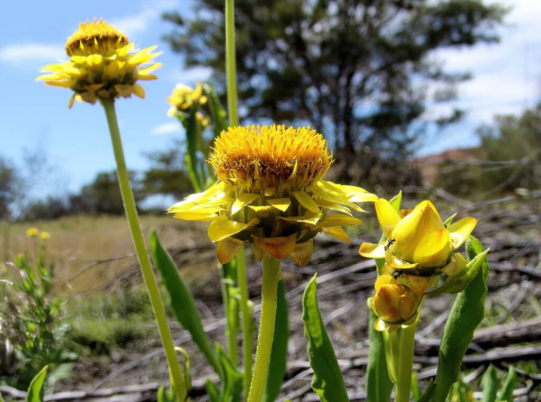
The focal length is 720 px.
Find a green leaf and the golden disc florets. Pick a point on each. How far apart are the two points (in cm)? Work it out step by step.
Green leaf: at (182, 299), depth ≈ 17.8 cm
Golden disc florets: at (271, 156), depth ≈ 12.7 cm
Offset in the image plane ≈ 3.9 cm
Depth offset = 17.8 − 12.7 = 5.1 cm
Distance = √(offset in the image plane² + depth offset²) = √(3.9² + 5.1²) = 6.4 cm
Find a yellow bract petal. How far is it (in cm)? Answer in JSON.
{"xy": [226, 227], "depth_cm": 12.4}
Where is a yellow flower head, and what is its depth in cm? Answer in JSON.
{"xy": [272, 194], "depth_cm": 12.6}
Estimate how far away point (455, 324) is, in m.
0.143
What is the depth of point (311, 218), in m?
0.122
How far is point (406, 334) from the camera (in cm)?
14.0
